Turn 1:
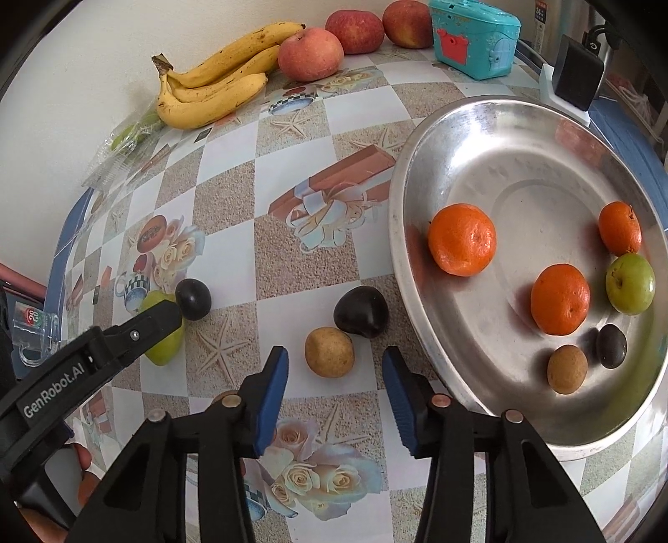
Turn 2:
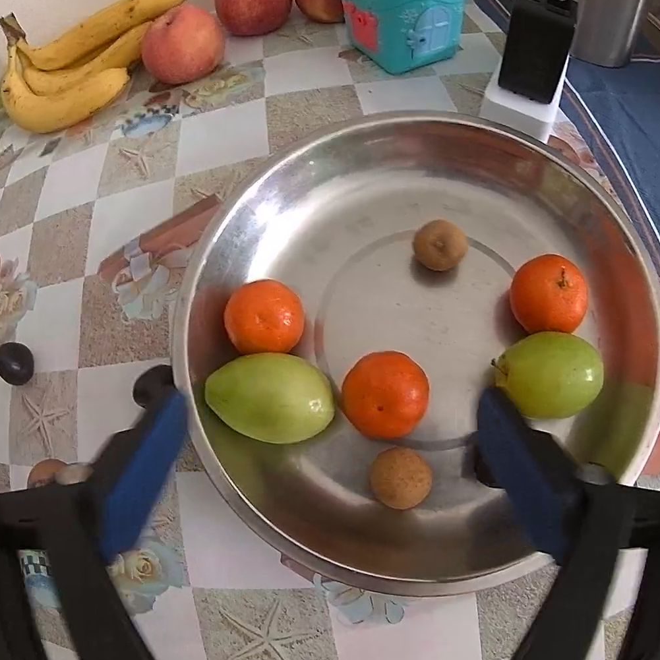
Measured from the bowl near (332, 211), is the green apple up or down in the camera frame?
down
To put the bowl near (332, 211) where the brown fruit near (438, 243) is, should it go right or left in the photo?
right
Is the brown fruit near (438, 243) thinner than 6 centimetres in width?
yep
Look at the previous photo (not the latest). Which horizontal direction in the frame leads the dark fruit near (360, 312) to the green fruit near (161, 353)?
left
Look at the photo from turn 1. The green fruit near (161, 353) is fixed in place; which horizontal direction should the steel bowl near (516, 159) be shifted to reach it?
left
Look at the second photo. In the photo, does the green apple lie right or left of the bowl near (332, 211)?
right
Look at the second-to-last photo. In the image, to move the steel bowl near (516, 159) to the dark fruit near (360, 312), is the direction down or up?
down
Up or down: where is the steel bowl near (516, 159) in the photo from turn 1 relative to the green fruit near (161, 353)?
up
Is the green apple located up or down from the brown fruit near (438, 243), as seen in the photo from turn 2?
down
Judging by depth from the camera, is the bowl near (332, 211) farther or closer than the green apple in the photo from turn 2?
farther
